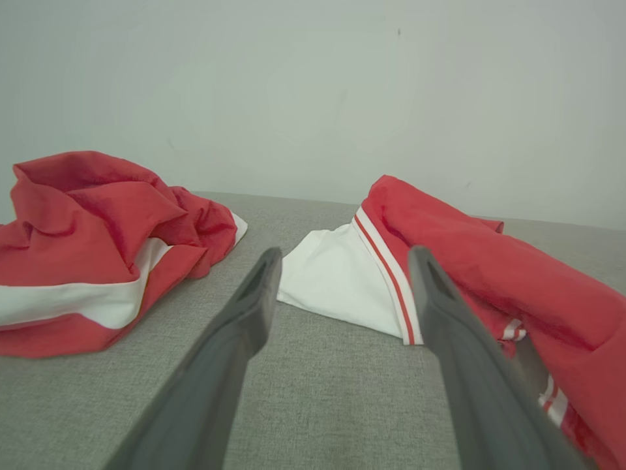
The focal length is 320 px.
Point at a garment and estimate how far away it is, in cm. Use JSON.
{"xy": [44, 282], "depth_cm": 19.4}
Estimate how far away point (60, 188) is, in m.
0.231
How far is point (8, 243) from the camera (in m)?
0.196
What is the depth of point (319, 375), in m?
0.217
